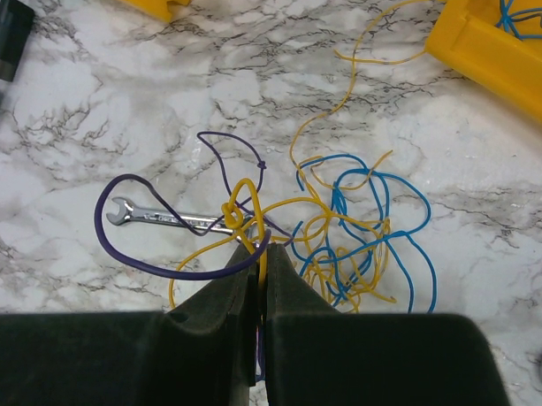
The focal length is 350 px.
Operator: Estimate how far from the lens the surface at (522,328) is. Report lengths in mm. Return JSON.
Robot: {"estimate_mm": 212}
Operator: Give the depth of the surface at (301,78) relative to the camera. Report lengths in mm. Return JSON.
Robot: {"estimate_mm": 263}
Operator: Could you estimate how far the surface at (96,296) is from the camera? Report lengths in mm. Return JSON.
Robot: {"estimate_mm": 309}
